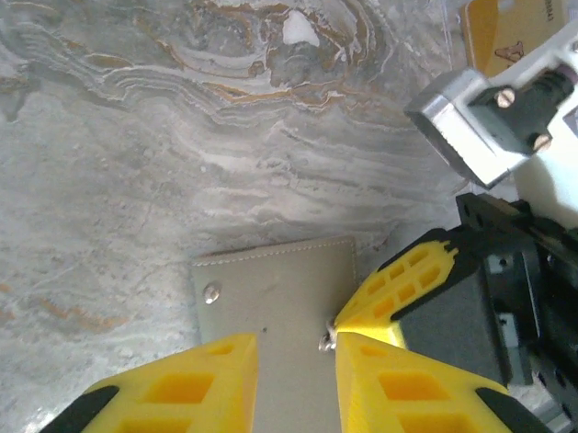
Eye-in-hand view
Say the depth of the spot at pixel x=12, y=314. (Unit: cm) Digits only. 13.5
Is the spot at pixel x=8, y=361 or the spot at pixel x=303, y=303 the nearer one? spot at pixel x=8, y=361
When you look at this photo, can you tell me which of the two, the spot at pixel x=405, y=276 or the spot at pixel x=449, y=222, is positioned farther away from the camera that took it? spot at pixel x=449, y=222
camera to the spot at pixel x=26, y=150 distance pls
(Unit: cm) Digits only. 13.5
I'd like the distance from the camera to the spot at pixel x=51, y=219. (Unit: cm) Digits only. 14.0
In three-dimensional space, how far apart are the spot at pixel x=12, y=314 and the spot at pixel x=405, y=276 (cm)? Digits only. 15.8
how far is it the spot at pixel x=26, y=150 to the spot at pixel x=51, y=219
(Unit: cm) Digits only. 2.7
